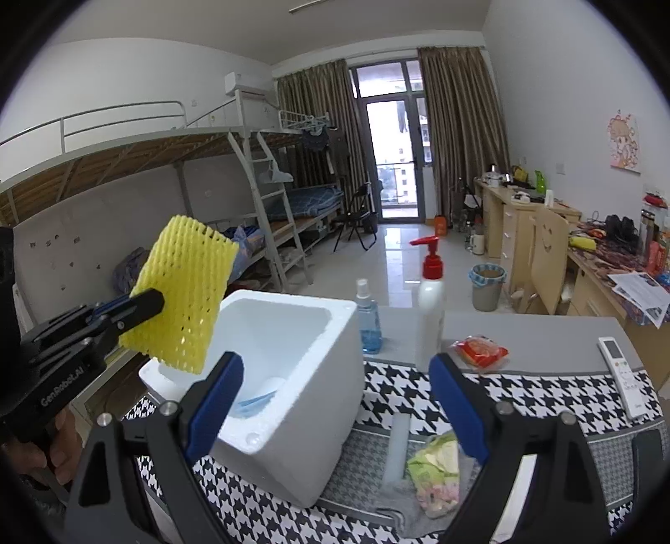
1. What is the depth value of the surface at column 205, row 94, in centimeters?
217.3 cm
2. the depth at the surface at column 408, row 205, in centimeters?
374.7 cm
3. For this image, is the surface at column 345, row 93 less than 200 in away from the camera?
yep
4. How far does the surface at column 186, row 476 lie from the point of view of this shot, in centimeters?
4.3 cm
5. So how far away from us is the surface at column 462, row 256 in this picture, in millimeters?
2469 mm
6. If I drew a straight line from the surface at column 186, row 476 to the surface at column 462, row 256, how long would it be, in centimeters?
280.8 cm
